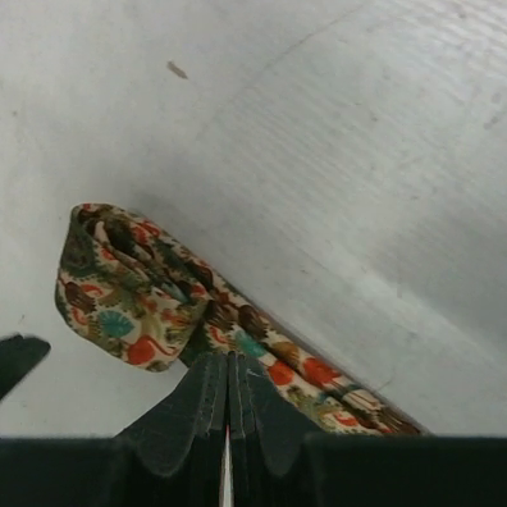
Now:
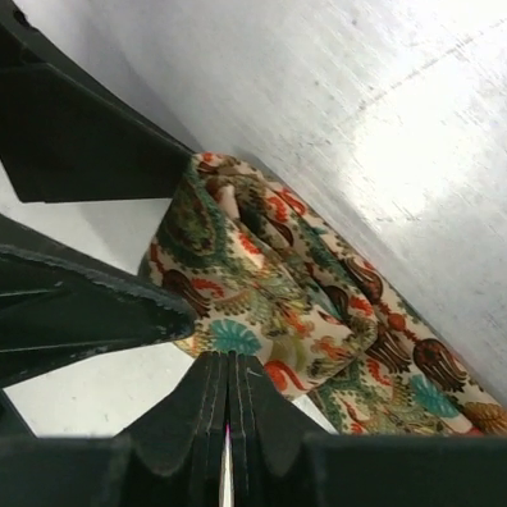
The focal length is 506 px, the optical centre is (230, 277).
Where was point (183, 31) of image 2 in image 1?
[72, 127]
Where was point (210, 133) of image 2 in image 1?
[98, 192]
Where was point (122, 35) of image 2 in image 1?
[36, 135]
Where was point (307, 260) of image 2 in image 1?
[164, 266]
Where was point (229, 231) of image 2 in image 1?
[95, 248]
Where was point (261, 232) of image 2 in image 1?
[132, 251]
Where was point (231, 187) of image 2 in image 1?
[101, 222]
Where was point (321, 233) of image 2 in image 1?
[172, 246]
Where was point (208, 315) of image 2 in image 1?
[95, 309]
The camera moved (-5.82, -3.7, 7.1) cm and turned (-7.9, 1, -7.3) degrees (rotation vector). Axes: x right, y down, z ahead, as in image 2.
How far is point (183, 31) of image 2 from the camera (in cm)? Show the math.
In image 1: (72, 127)
Lens distortion: small
Without the rotation = (72, 127) rotated by (7.9, -1, 7.3) degrees = (79, 25)
Parallax in x = 79 - 183 = -104 px
Pixels from centre = 79 - 230 = -151 px
Depth = (focal length * move right - pixels from centre * move ahead) / parallax = (506 * (-5.82) - (-151) * 7.1) / (-104) = (-2944.92 - (-1072.1)) / (-104) = -1872.82 / (-104) = 18.0 cm
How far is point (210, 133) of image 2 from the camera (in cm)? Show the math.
In image 1: (98, 192)
Lens distortion: small
Without the rotation = (98, 192) rotated by (7.9, -1, 7.3) degrees = (101, 100)
Parallax in x = 101 - 210 = -109 px
Pixels from centre = 101 - 230 = -129 px
Depth = (focal length * move right - pixels from centre * move ahead) / parallax = (506 * (-5.82) - (-129) * 7.1) / (-109) = (-2944.92 - (-915.9)) / (-109) = -2029.02 / (-109) = 18.6 cm
